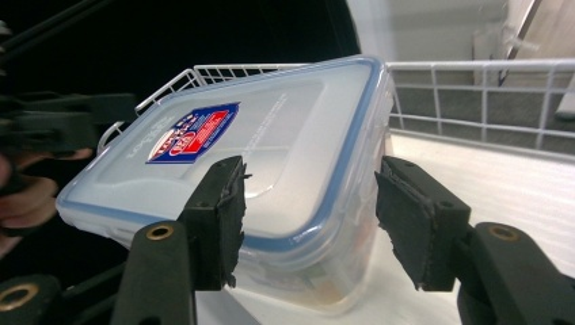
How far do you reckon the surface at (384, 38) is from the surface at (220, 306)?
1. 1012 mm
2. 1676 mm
2

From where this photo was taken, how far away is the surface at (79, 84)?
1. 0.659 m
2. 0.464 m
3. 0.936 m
3

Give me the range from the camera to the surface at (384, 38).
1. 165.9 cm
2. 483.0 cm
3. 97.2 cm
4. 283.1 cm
1

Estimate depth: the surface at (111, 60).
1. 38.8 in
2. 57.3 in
1

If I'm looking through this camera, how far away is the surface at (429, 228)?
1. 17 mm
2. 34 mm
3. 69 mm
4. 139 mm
3

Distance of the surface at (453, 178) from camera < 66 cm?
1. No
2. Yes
2

